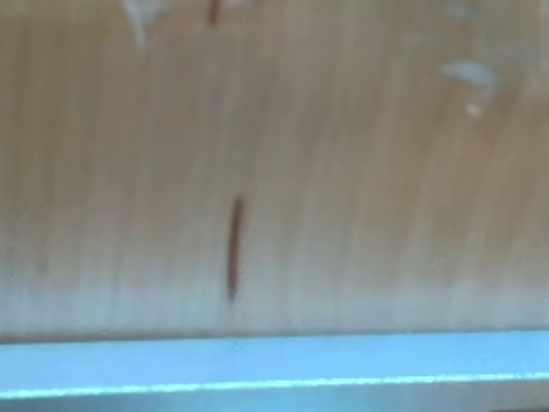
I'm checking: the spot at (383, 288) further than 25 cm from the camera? No.
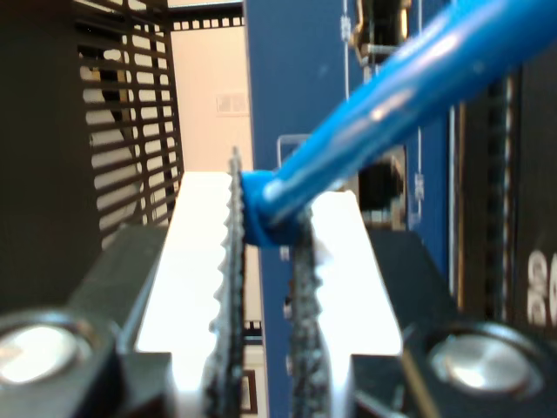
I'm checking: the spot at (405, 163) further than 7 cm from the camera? Yes.
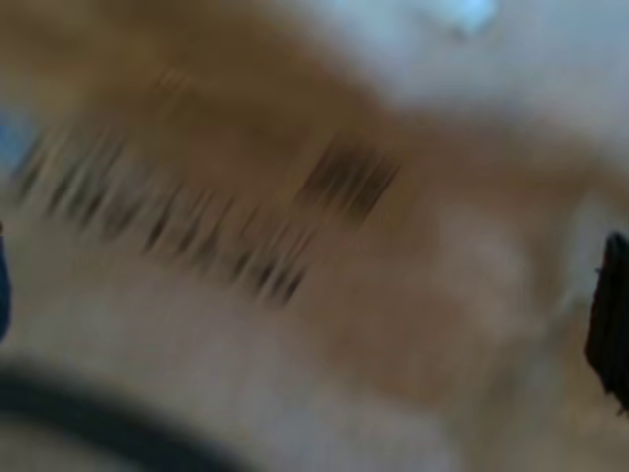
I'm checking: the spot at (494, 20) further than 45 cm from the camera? No.
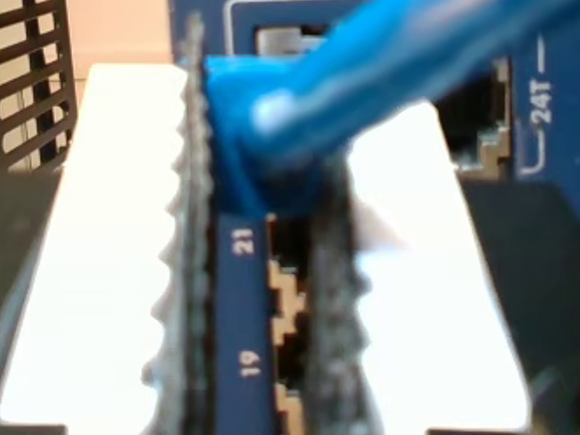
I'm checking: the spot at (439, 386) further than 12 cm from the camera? No.
